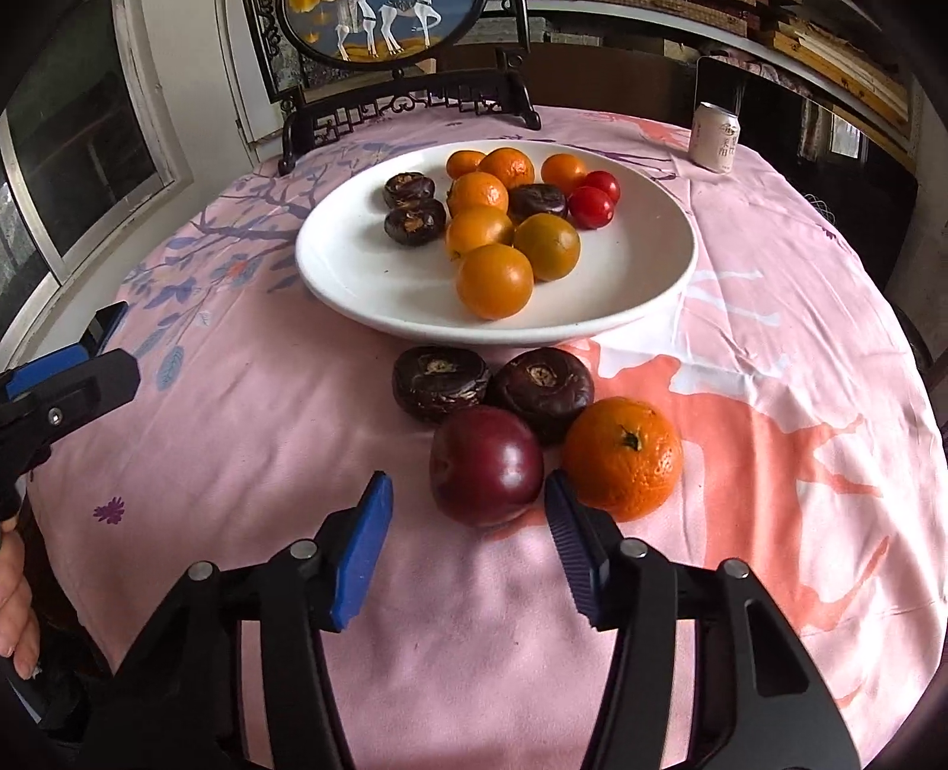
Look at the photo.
Give me the width of the dark red plum, please. (Unit: cm) Just the number.
Answer:
3.7
What's the length of the vector from the dark red plum at pixel (x=486, y=465) to the white plate at pixel (x=368, y=278)? (Unit: cm) Just the number.
Answer:
14.9
i need the depth for the drink can
(Unit: cm) Just the number.
Answer:
29.8
